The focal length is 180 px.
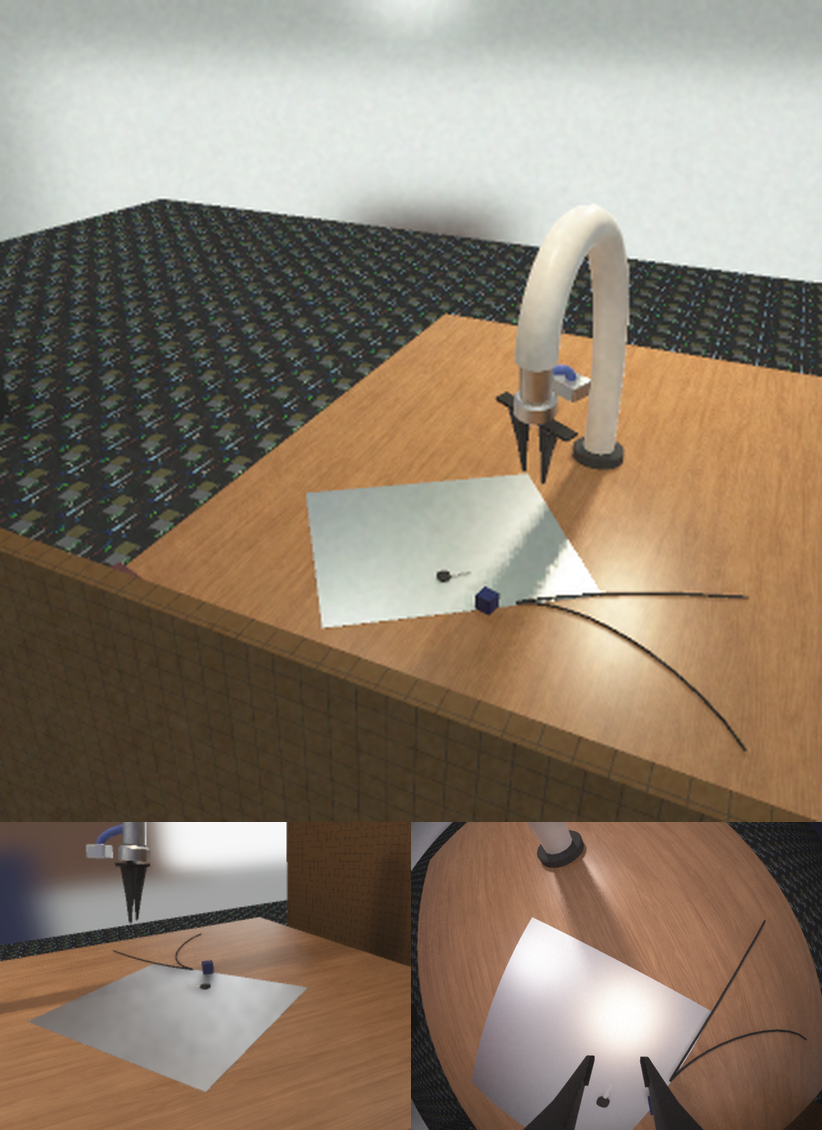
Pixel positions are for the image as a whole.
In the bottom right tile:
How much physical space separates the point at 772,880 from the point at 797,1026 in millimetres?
304

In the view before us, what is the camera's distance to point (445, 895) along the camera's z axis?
0.305 meters

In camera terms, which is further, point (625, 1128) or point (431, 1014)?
point (431, 1014)

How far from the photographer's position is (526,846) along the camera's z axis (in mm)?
287

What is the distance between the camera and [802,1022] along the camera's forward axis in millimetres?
212

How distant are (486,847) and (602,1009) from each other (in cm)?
52.1

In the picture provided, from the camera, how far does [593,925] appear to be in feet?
0.845

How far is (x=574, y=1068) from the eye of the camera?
0.795ft

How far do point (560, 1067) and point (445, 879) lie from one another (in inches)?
24.72

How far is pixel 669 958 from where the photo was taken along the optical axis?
9.65 inches

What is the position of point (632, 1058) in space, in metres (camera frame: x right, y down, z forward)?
(0.023, 0.118, 0.237)

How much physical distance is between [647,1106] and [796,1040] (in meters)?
0.322

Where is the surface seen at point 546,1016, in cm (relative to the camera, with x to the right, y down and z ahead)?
(-10.5, 6.1, 25.2)

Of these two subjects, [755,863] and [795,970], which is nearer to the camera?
[795,970]

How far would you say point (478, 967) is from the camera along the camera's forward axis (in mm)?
271

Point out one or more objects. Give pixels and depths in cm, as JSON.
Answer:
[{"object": "key", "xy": [604, 1099], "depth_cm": 23.1}]

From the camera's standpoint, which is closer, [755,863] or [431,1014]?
[755,863]

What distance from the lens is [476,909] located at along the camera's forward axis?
0.284m
